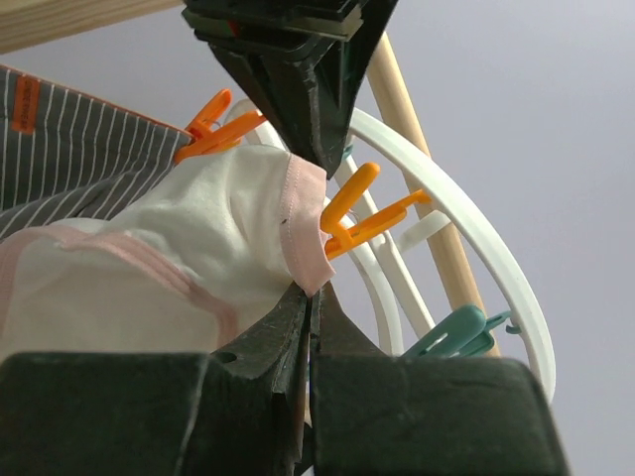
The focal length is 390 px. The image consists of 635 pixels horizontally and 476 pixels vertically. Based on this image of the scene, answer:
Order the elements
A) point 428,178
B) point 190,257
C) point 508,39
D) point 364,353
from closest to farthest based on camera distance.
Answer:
point 364,353
point 190,257
point 428,178
point 508,39

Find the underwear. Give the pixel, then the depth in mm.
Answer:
(207, 228), 147 mm

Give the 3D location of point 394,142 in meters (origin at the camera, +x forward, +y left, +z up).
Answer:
(0.203, -0.036, 0.049)

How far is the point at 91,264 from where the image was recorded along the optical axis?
0.147m

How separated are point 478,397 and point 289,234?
0.109 meters

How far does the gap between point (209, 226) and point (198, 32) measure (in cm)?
7.7

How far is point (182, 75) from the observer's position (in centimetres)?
46.9

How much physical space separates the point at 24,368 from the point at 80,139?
0.709 feet

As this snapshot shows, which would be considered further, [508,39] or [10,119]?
[508,39]

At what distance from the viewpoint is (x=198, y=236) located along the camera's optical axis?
147mm

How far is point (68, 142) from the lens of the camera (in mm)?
209

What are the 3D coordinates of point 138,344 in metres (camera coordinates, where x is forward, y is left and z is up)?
(0.157, 0.076, -0.044)

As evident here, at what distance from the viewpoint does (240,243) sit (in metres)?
0.148

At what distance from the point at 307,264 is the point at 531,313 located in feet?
0.421

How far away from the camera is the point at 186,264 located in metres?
0.148

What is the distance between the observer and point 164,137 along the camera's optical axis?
0.210 metres

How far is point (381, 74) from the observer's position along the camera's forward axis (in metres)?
0.334
